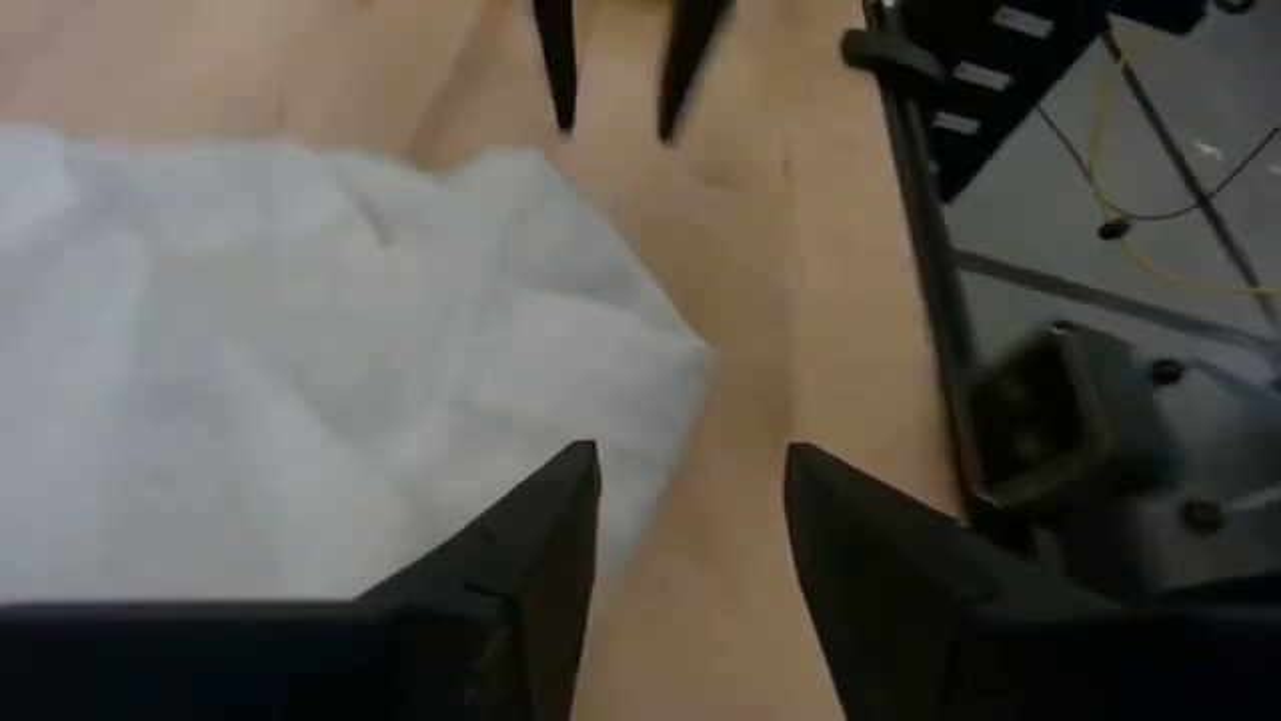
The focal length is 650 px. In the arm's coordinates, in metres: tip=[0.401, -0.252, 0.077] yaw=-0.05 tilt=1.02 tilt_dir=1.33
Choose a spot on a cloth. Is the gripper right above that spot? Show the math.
Cloth: at (323, 333)
Where the gripper would land: (613, 596)
Offset right in the image: about -0.083 m
Offset up in the image: about 0.063 m
Image right, in the arm's axes = (cos(yaw), sin(yaw)) = (cos(-0.05), sin(-0.05)) = (0.999, -0.050)
Image up, in the arm's axes = (-sin(yaw), cos(yaw)) = (0.050, 0.999)
Move = offset right * image right + offset up * image up = -0.083 * (0.999, -0.050) + 0.063 * (0.050, 0.999) = (-0.080, 0.067) m
New position = tip + move = (0.401, -0.252) + (-0.080, 0.067) = (0.321, -0.185) m
Distance to move = sqrt((-0.080)^2 + 0.067^2) = 0.104 m
Lined up (within 0.02 m)? 0.104 >= 0.02, so no
